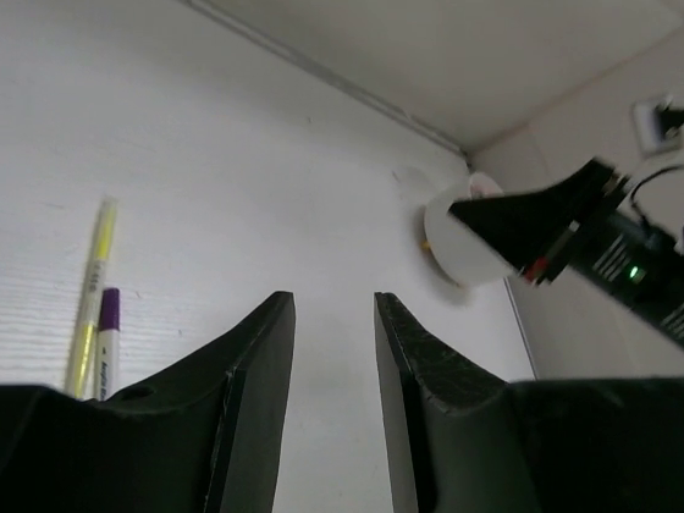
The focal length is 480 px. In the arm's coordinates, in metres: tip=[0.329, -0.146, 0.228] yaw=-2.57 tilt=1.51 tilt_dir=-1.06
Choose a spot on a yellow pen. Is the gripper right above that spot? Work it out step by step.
Yellow pen: pixel (81, 357)
Spot straight below the gripper: (76, 428)
Offset right in the picture ≈ -0.010 m
Offset up in the picture ≈ 0.041 m
Picture right, in the arm's axes = (cos(yaw), sin(yaw)) = (cos(-2.57), sin(-2.57)) = (-0.841, -0.541)
Picture up, in the arm's axes = (-sin(yaw), cos(yaw)) = (0.541, -0.841)
Move = offset right * picture right + offset up * picture up = -0.010 * (-0.841, -0.541) + 0.041 * (0.541, -0.841) = (0.031, -0.029) m
Target = tip + move = (0.329, -0.146) + (0.031, -0.029) = (0.360, -0.175) m
Distance to move = sqrt(0.031^2 + (-0.029)^2) = 0.042 m
Lined up (within 0.02 m)? 0.042 >= 0.02, so no
